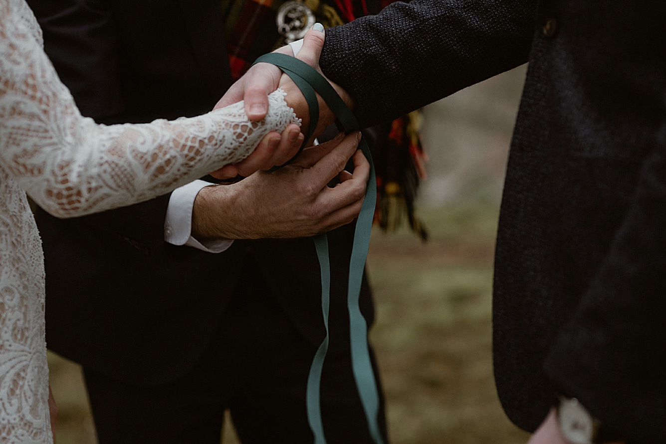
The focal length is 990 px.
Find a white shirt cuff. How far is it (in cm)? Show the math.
Pixel: (184, 220)
Edges: (175, 189), (201, 249)
Size in the image = √((201 − 175)² + (249 − 189)²) = 65 px
Actual size ≈ 7.2 cm
Distance from the camera = focal length × actual size / size in the image = 990 × 7.2 / 65 = 109.7 cm
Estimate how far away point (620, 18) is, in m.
0.791
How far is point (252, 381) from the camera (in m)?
1.226
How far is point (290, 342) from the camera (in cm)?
121.0
